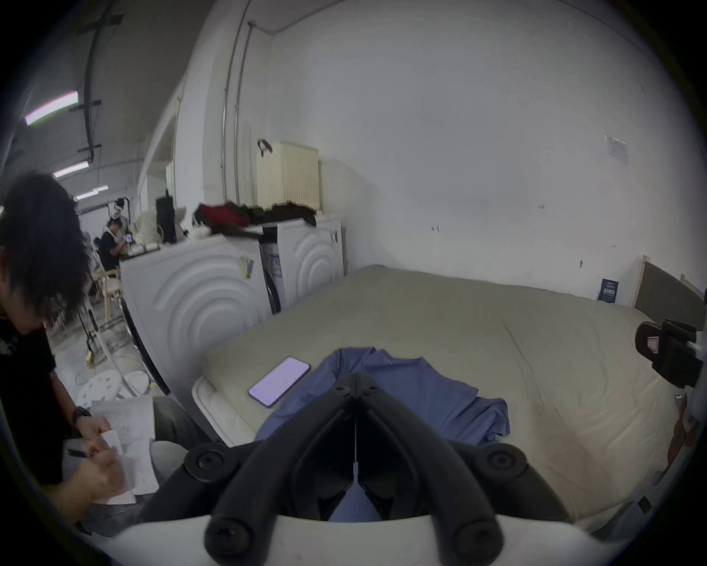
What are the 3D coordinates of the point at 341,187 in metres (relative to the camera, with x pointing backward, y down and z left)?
(-1.342, -0.663, 0.088)

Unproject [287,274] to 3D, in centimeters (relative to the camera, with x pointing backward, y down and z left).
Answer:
(-94.6, -4.5, 30.8)

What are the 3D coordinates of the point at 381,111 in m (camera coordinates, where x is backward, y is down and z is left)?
(-1.019, -1.079, -0.174)

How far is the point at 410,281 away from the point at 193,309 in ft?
2.761

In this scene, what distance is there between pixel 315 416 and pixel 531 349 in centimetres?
65.2

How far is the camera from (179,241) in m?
0.511

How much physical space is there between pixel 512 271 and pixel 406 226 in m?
0.712

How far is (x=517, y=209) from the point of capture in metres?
0.886

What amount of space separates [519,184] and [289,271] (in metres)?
1.311

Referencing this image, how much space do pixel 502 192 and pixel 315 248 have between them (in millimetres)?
1094

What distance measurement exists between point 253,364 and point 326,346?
7.64 inches

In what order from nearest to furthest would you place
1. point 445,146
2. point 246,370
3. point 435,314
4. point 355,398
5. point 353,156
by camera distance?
point 355,398 < point 246,370 < point 435,314 < point 445,146 < point 353,156

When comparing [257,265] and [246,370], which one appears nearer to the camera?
[246,370]

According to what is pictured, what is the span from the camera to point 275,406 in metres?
0.356

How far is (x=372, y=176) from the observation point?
1.218m

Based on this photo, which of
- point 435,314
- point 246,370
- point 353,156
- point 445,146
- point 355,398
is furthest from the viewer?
point 353,156

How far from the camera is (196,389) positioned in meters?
0.393

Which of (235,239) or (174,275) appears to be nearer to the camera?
(174,275)

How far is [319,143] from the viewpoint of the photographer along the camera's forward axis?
128.3cm

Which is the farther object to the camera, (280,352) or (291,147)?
(291,147)

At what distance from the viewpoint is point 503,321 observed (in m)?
0.576

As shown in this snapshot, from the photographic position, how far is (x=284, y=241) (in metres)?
0.894

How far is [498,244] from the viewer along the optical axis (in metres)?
1.007
